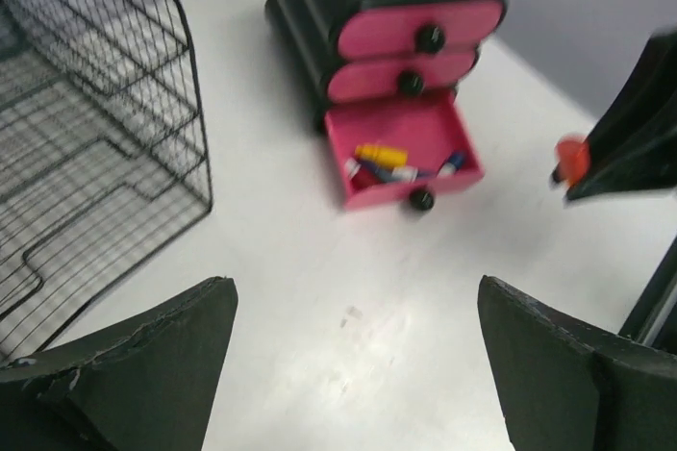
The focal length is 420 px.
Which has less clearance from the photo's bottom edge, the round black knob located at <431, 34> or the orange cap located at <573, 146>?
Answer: the orange cap
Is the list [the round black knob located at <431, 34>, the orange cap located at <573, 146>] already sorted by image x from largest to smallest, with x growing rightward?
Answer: no
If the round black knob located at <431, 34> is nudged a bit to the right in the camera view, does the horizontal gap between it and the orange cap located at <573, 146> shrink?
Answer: yes
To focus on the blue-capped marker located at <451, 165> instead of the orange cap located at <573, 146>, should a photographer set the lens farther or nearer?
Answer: farther
